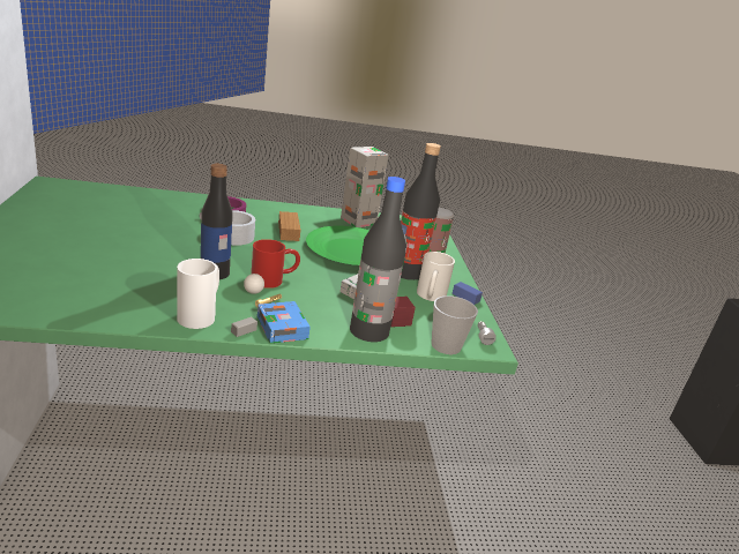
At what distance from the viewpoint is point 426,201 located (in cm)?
127.1

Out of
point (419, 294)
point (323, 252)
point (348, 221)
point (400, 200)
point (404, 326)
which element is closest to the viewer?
point (400, 200)

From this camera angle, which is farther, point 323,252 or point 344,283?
point 323,252

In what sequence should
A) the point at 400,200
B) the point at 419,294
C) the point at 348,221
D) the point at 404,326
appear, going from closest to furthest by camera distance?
the point at 400,200 → the point at 404,326 → the point at 419,294 → the point at 348,221

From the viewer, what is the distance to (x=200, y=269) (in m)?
1.072

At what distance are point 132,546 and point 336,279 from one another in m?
0.813

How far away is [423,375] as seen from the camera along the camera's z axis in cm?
221.8

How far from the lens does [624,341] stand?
2.685 metres

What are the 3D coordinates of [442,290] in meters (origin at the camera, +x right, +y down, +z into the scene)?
(0.156, 0.028, 1.274)

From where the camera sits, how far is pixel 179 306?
1046 mm

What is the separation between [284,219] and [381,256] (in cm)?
51.7

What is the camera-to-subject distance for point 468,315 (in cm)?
111.8

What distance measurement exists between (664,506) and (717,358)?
0.532m

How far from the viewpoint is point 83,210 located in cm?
141.9

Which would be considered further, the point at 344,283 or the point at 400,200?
the point at 344,283

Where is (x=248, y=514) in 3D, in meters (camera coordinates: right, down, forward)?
(-0.313, 0.616, 1.556)

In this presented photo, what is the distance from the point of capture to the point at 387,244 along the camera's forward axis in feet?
3.343

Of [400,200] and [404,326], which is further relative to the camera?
[404,326]

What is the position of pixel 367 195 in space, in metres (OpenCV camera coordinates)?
(-0.004, -0.211, 1.550)

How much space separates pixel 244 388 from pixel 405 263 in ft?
3.021

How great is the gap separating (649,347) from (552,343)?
470 mm

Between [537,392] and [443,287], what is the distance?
114.1 centimetres

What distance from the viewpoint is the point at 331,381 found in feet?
6.904
